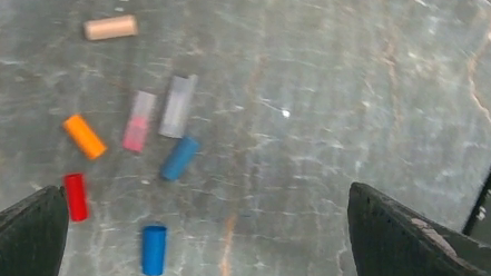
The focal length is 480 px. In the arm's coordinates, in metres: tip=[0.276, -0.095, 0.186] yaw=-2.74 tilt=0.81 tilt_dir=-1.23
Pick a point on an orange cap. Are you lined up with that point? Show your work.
Orange cap: at (78, 129)
Spot straight below the gripper: (191, 144)
Error right in the image: about -0.072 m
Error up in the image: about 0.011 m
Image right, in the arm's axes = (cos(yaw), sin(yaw)) = (cos(-2.74), sin(-2.74)) = (-0.920, -0.391)
Image up, in the arm's axes = (-sin(yaw), cos(yaw)) = (0.391, -0.920)
Move = error right * image right + error up * image up = -0.072 * (-0.920, -0.391) + 0.011 * (0.391, -0.920) = (0.071, 0.018) m
Target = tip + move = (0.276, -0.095) + (0.071, 0.018) = (0.347, -0.077) m
Length of the move = sqrt(0.071^2 + 0.018^2) = 0.073 m
Lined up (within 0.02 m)? 0.073 >= 0.02, so no
